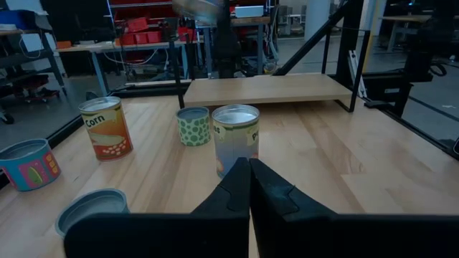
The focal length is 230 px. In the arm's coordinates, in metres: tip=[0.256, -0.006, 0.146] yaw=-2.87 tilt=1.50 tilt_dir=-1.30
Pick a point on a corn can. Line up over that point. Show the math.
Corn can: pixel (105, 128)
Going straight down, the gripper lands: below the image
Offset right in the image ≈ -0.233 m
Offset up in the image ≈ 0.276 m
Image right, in the arm's axes = (cos(yaw), sin(yaw)) = (cos(-2.87), sin(-2.87)) = (-0.963, -0.268)
Image up, in the arm's axes = (-sin(yaw), cos(yaw)) = (0.268, -0.963)
Move = offset right × image right + offset up × image up = -0.233 × (-0.963, -0.268) + 0.276 × (0.268, -0.963) = (0.298, -0.203) m
New position = tip + move = (0.256, -0.006) + (0.298, -0.203) = (0.554, -0.209) m
Distance to move = √(0.298² + (-0.203)²) = 0.361 m
Lined up before the move (within 0.02 m)? 0.361 ≥ 0.02, so no
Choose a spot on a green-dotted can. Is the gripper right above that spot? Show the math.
Green-dotted can: pixel (193, 125)
Going straight down, the gripper lands: below the image
Offset right in the image ≈ -0.087 m
Offset up in the image ≈ 0.314 m
Image right, in the arm's axes = (cos(yaw), sin(yaw)) = (cos(-2.87), sin(-2.87)) = (-0.963, -0.268)
Image up, in the arm's axes = (-sin(yaw), cos(yaw)) = (0.268, -0.963)
Move = offset right × image right + offset up × image up = -0.087 × (-0.963, -0.268) + 0.314 × (0.268, -0.963) = (0.168, -0.279) m
New position = tip + move = (0.256, -0.006) + (0.168, -0.279) = (0.424, -0.285) m
Distance to move = √(0.168² + (-0.279)²) = 0.326 m
Lined up (within 0.02 m)? 0.326 ≥ 0.02, so no
